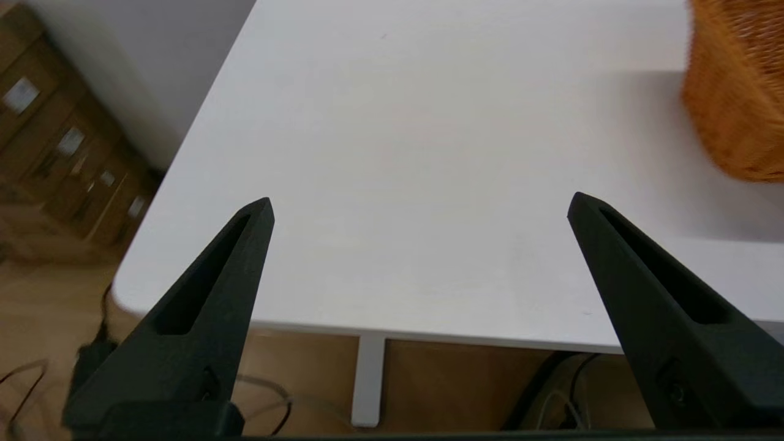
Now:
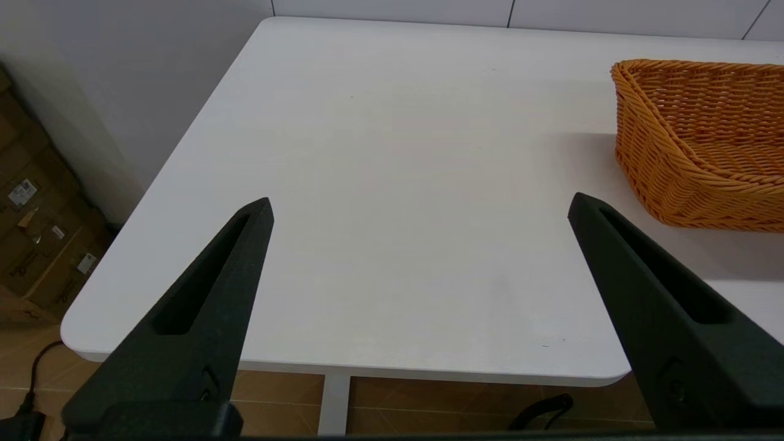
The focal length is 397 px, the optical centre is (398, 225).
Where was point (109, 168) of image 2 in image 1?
[146, 115]
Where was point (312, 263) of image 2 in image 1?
[346, 222]
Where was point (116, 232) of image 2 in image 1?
[159, 176]
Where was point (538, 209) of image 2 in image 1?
[587, 162]
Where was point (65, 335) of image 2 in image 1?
[119, 294]
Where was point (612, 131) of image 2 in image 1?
[680, 68]
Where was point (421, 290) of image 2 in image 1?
[458, 252]
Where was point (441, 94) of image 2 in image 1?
[482, 29]
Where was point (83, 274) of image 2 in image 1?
[134, 218]
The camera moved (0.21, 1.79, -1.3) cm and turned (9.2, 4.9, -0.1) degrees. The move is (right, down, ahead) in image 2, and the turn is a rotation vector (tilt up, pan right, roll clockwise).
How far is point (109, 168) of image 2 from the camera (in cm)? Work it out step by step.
In image 1: (146, 115)
Lens distortion: small
Without the rotation = (146, 115) rotated by (-9.2, -4.9, 0.1) degrees = (105, 176)
Shift in y = 176 - 168 = 8 px, too small to triangulate
Estimated depth ~ 96.0 cm
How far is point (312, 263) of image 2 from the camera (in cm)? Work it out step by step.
In image 1: (346, 222)
Lens distortion: small
Without the rotation = (346, 222) rotated by (-9.2, -4.9, 0.1) degrees = (310, 287)
Shift in y = 287 - 263 = 24 px
Pixels from centre = 287 - 225 = 62 px
Depth = (focal length * move down - pixels from centre * move ahead) / shift = (397 * 1.79 - 62 * (-1.3)) / 24 = (710.63 - (-80.6)) / 24 = 791.23 / 24 = 33.0 cm
